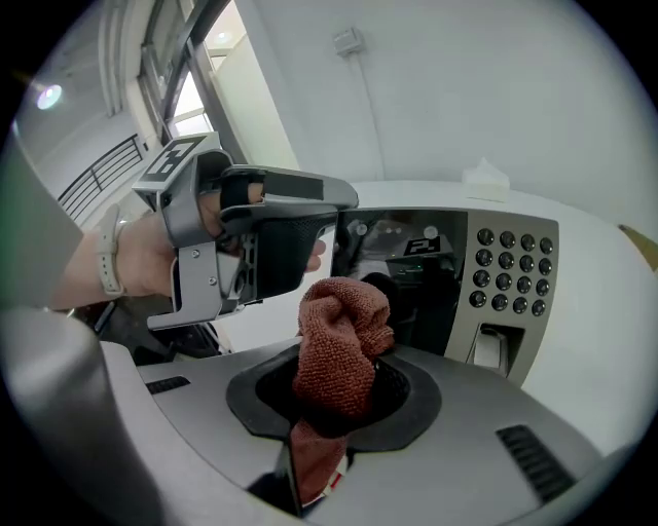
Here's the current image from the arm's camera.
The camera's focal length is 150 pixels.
- Tell me the distance from the camera to pixel (364, 323). Measure in metres. Number only.
= 0.080
- Does this frame include the rust-red cloth? Reply YES or NO.
= YES
